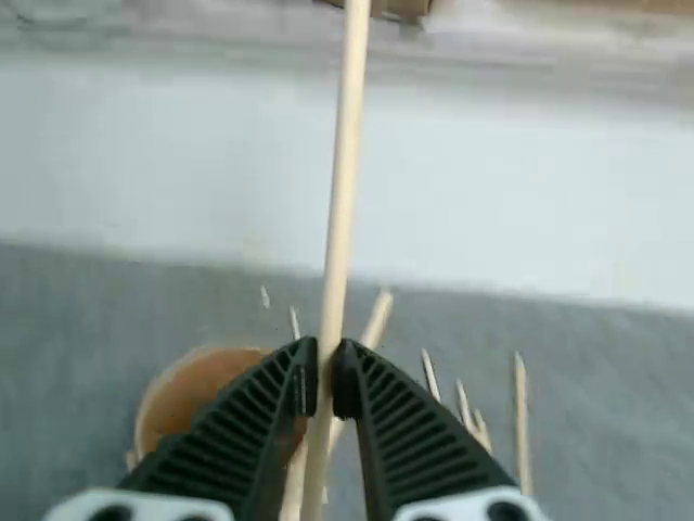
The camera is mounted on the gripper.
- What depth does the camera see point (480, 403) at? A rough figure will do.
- ~43 centimeters
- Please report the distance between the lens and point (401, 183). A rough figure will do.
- ~47 centimeters
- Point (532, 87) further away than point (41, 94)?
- No
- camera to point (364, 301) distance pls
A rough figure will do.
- ~52 centimeters
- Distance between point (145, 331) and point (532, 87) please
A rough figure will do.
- ~42 centimeters
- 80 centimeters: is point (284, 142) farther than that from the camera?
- No
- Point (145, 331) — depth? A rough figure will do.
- ~48 centimeters
